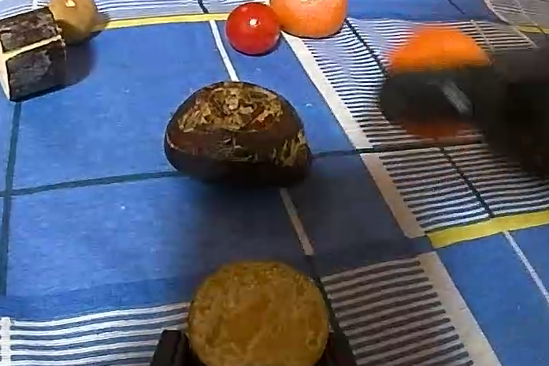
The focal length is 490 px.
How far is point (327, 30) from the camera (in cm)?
23.2
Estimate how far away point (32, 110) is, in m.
0.179
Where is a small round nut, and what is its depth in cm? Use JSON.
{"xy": [78, 15], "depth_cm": 20.1}
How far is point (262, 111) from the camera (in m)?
0.157
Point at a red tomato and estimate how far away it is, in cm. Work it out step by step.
Location: (253, 29)
Opposite edges: (225, 28), (280, 28)
Span in the image = 280 - 225 = 55 px
Actual span ≈ 2.5 cm
Distance from the camera = focal length * actual span / span in the image = 490 * 2.5 / 55 = 22.3 cm
